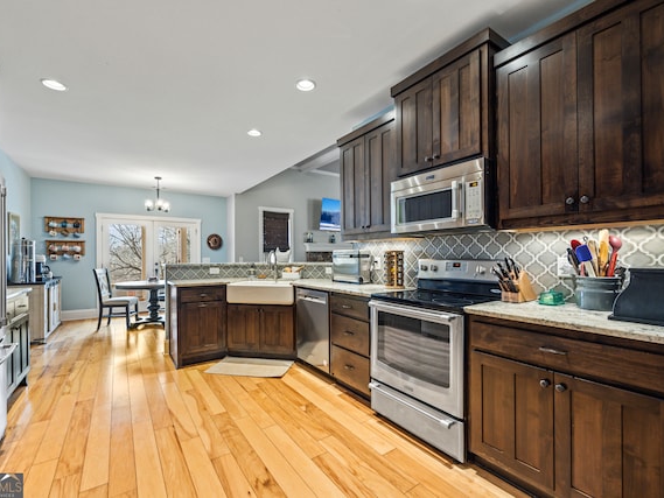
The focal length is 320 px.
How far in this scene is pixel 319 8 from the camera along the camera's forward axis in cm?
181

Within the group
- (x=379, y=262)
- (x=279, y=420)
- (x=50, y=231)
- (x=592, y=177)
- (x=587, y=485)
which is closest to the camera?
(x=587, y=485)

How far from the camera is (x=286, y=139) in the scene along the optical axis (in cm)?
389

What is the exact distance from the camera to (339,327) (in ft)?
9.32

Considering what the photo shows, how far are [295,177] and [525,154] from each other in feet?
19.1

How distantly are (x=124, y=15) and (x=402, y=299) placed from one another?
2.38m

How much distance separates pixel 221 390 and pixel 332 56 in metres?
2.80

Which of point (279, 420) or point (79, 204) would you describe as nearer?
point (279, 420)

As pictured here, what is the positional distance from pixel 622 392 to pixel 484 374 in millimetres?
562

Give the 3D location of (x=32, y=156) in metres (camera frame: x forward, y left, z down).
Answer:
(4.35, 4.18, -1.28)

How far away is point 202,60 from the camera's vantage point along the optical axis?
2.25 metres

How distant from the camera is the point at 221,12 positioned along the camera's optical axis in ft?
5.94

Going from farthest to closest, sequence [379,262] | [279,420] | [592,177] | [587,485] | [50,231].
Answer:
[50,231] → [379,262] → [279,420] → [592,177] → [587,485]

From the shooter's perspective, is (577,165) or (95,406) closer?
(577,165)

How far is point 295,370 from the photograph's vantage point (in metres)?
3.24

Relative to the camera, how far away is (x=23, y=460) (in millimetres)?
1798

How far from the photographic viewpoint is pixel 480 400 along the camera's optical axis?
1.76m

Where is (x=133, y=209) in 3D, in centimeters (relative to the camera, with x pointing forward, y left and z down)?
(639, 403, -80)

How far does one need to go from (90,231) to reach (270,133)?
4.62 m

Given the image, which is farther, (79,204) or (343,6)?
(79,204)

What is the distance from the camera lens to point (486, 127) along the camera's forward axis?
200 cm

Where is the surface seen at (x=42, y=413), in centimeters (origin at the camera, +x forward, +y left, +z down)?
(234, 216, 123)

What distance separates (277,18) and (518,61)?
55.9 inches
